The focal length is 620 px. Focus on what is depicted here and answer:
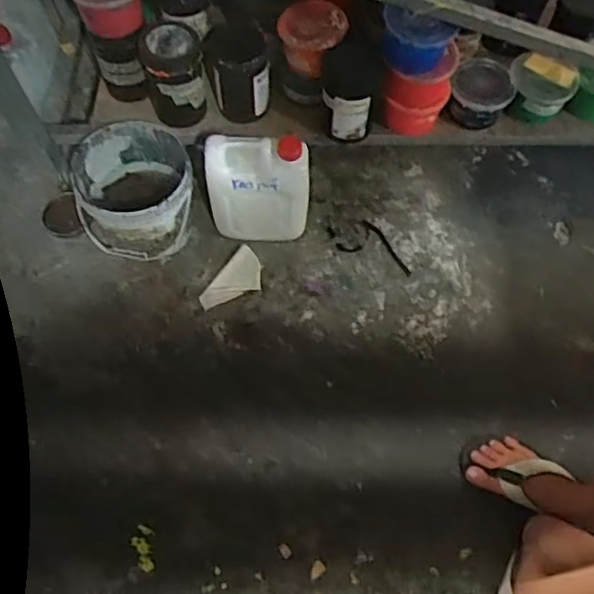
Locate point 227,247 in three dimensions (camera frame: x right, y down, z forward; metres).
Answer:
(-0.144, -0.104, 1.287)

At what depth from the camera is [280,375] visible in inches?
46.64

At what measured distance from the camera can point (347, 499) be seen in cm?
110.0

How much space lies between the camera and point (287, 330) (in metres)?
1.211

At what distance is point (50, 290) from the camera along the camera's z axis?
1236 millimetres

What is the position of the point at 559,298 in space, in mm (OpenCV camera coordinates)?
(531, 3, 1255)

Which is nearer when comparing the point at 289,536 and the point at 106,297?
the point at 289,536

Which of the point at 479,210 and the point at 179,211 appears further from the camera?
the point at 479,210

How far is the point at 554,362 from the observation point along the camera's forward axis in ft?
3.959

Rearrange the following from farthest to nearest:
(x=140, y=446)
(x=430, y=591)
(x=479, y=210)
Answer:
(x=479, y=210) > (x=140, y=446) > (x=430, y=591)

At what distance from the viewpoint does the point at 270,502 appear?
1104 mm

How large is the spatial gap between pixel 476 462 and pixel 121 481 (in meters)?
0.635

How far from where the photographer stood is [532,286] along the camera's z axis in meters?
1.264

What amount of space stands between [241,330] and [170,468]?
289 millimetres

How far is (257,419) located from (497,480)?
0.438 meters

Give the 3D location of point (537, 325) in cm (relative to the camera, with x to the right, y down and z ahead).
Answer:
(48.0, 5.6, 123.7)

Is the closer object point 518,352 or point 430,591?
point 430,591

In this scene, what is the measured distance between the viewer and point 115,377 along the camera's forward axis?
119.0 centimetres

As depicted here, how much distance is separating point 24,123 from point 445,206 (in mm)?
879

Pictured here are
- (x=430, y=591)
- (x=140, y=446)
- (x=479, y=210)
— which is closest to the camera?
(x=430, y=591)

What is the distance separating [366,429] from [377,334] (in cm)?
19.0

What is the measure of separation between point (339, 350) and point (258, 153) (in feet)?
1.321

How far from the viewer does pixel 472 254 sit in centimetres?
129.9
